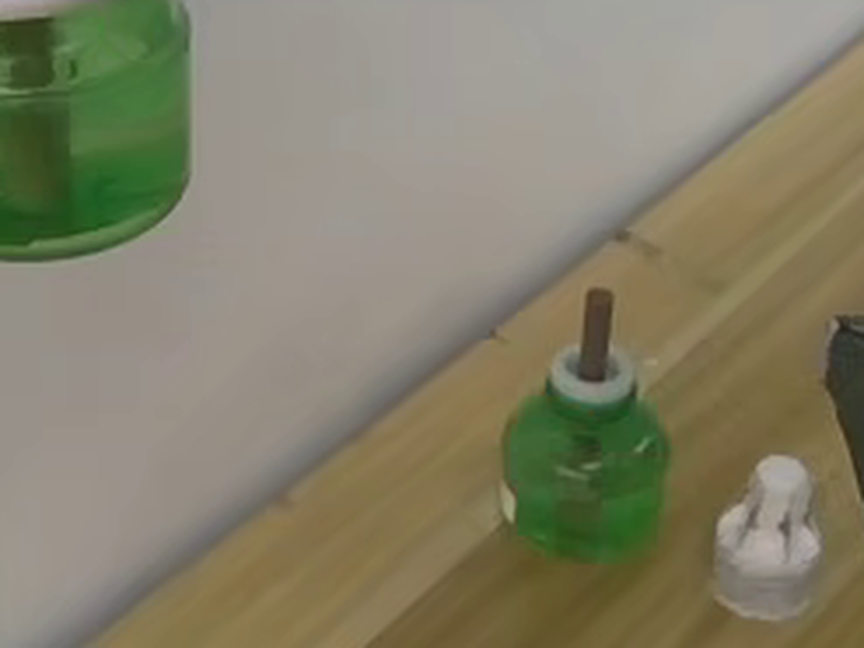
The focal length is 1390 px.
The straight-line distance between the green liquid bottle at (29, 134) and the dark wick at (596, 299) is 20.5 centimeters.
For the green liquid bottle at (29, 134) versus the dark wick at (596, 299), closer to the camera is the green liquid bottle.
The camera depth at the small white cap at (767, 537) is 33.7 centimeters.
In reality, the small white cap at (767, 537) is 2.5 centimeters wide.
